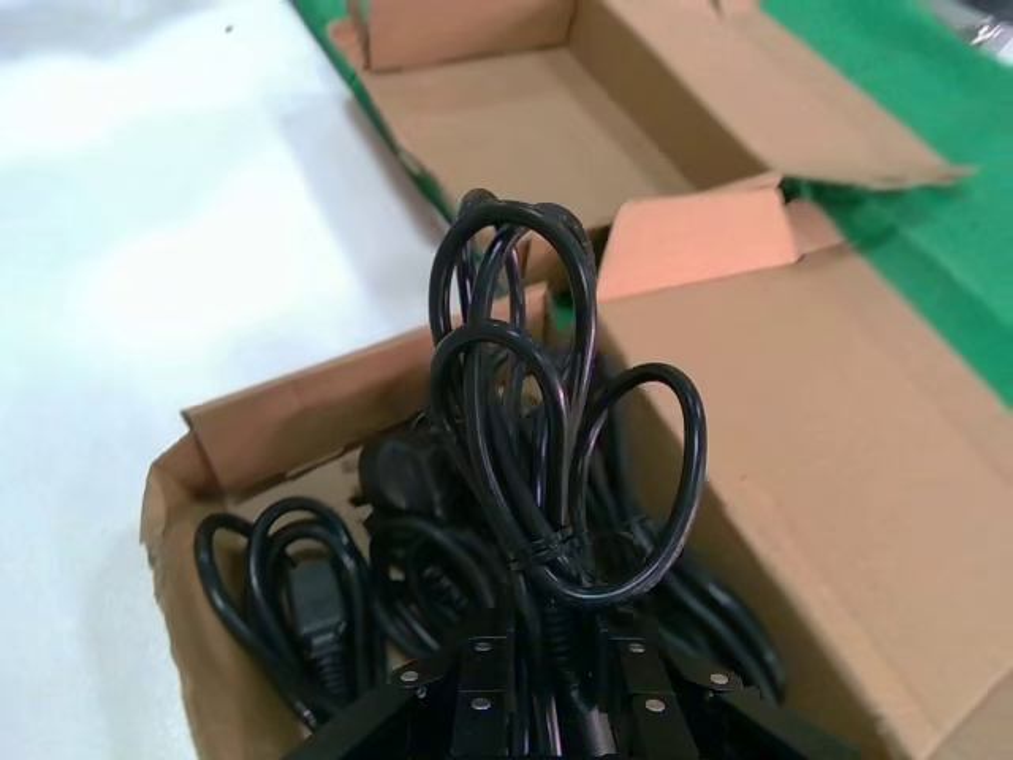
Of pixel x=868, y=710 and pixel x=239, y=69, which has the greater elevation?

pixel x=868, y=710

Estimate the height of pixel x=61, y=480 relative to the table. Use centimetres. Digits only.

0.0

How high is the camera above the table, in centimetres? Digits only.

28.8

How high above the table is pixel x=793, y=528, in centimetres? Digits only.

3.6

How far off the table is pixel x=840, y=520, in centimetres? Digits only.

2.8

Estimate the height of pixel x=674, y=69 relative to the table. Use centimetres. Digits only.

4.9

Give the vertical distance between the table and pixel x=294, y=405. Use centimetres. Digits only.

4.6

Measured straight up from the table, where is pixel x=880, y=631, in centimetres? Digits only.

3.7

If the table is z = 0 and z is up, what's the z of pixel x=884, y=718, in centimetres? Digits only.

4.2

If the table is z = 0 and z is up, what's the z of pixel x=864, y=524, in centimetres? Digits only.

2.6

